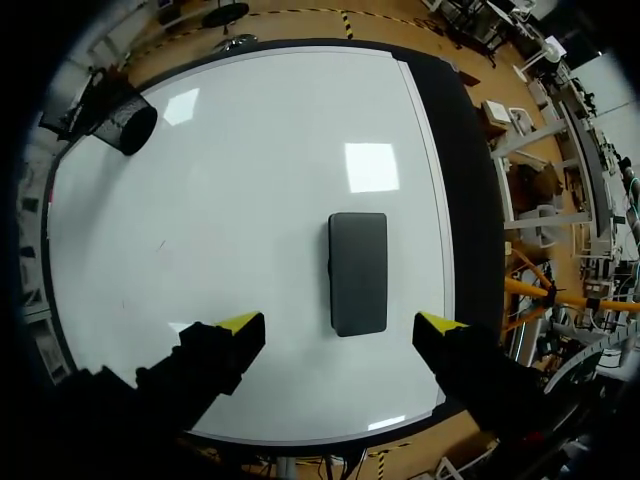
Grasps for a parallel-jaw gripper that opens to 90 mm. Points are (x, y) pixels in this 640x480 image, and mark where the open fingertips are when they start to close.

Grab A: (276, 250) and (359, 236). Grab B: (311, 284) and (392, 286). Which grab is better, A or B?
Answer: B

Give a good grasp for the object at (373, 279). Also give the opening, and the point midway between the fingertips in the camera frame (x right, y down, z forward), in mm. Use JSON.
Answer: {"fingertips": [[313, 284], [392, 269]], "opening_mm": 81, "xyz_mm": [20, 35, 204]}

